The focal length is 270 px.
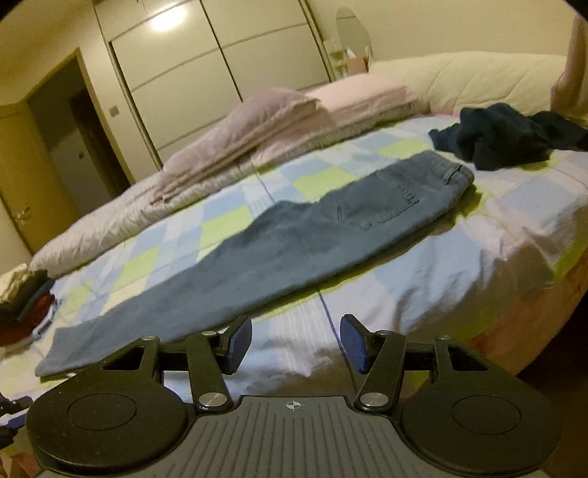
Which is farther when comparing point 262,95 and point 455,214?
point 262,95

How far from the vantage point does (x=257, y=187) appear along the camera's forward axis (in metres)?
0.852

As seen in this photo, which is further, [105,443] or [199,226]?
[199,226]

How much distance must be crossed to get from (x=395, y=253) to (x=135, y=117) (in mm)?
2358

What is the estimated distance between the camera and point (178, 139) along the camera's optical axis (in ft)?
6.679

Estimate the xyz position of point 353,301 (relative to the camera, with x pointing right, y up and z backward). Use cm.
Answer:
(6.7, -5.2, -31.5)

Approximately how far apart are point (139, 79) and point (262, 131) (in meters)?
1.744

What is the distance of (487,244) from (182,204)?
0.956 m

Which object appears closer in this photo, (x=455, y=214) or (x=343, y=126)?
(x=455, y=214)

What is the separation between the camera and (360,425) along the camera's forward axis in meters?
0.050

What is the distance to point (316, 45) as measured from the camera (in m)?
1.858

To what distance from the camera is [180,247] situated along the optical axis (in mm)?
687

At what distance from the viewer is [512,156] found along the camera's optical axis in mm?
418

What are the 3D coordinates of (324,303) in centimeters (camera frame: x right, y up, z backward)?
(3.5, -5.7, -33.0)

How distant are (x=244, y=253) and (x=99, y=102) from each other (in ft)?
7.841

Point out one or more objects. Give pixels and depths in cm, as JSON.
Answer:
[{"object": "soft checked cotton sheet", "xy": [459, 265], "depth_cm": 29.3}]

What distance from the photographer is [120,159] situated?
6.281 feet

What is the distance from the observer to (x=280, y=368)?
0.904 feet
